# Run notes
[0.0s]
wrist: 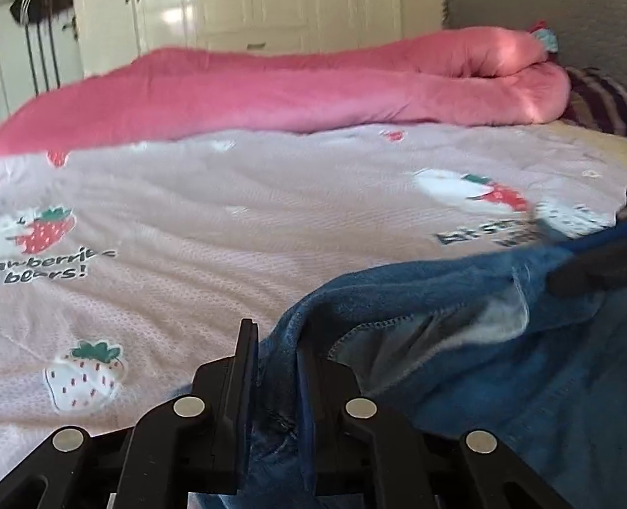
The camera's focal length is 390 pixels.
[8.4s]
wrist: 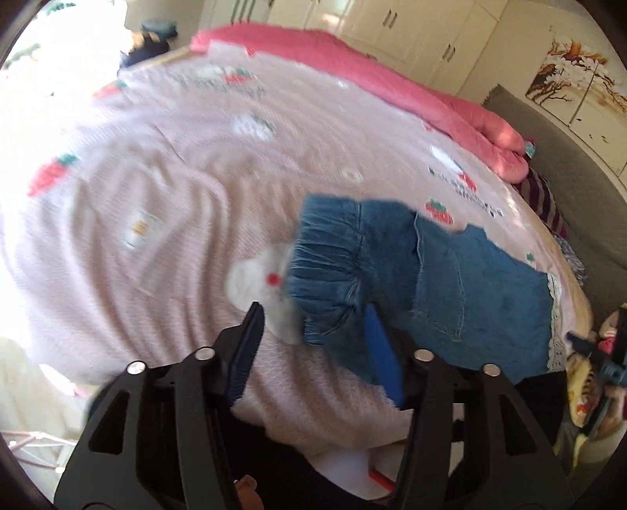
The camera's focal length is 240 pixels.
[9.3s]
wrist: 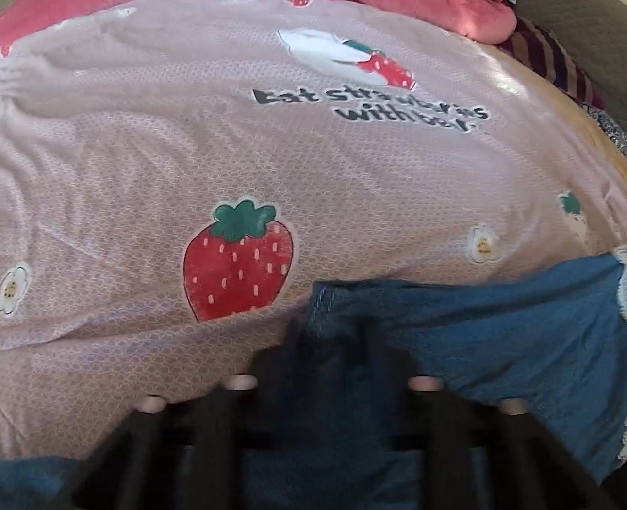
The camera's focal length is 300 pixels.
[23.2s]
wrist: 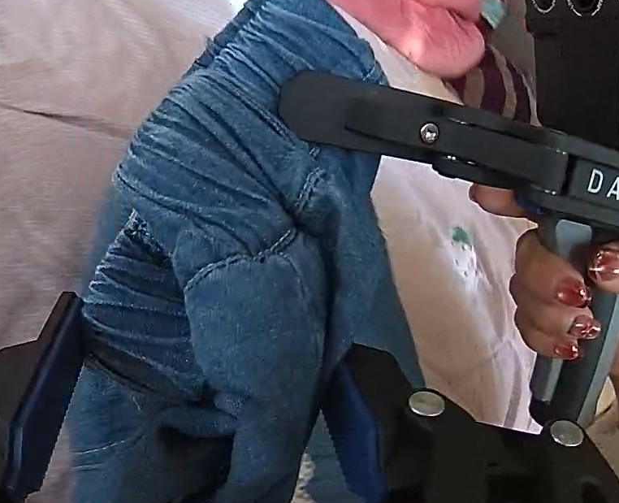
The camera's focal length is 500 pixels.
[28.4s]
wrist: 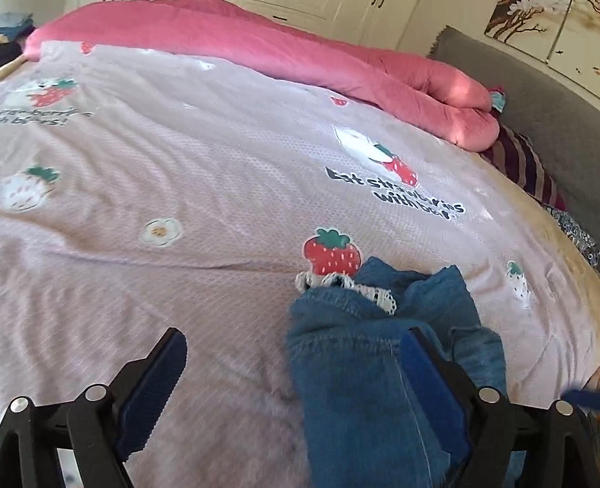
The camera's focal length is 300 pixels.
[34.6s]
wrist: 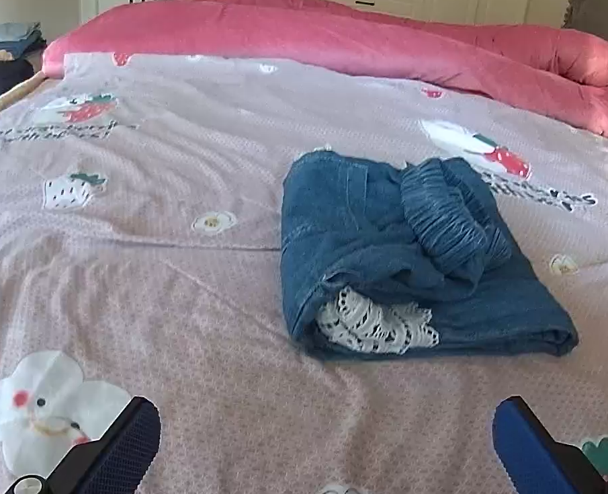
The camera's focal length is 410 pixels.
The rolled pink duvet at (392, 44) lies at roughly 72.4 cm from the camera.
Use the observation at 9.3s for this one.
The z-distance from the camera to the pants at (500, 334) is 12.5 cm.
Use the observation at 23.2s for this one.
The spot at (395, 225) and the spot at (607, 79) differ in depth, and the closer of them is the spot at (607, 79).
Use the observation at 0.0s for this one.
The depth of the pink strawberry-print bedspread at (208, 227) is 40.3 cm.
